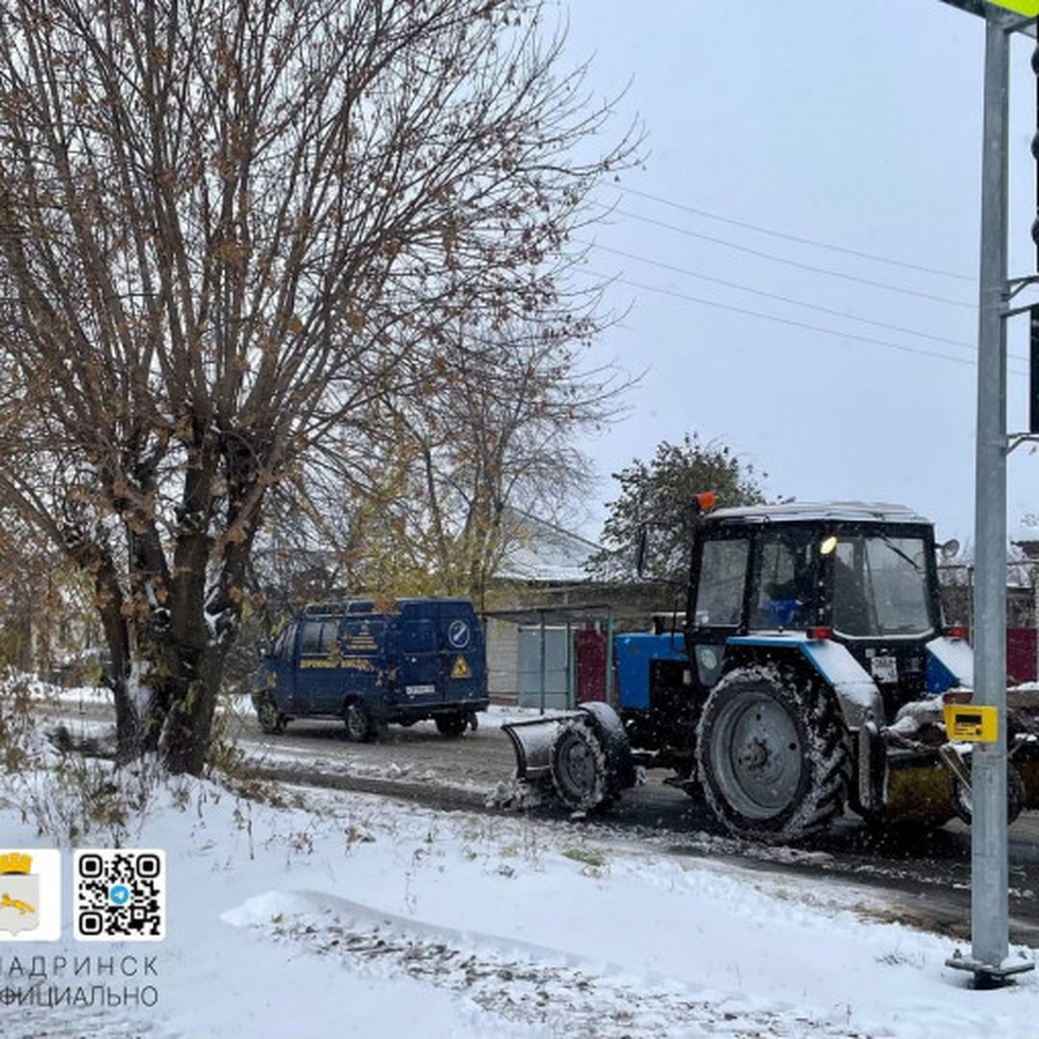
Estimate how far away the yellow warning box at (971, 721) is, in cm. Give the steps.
Opposite edges: (944, 723), (998, 723)
Actual size ≈ 23.6 cm
Size in pixels = 998 - 944 = 54 px
Focal length ≈ 1400 px
Distance from the camera = focal length × actual size / size in pixels = 1400 × 23.6 / 54 = 611.9 cm
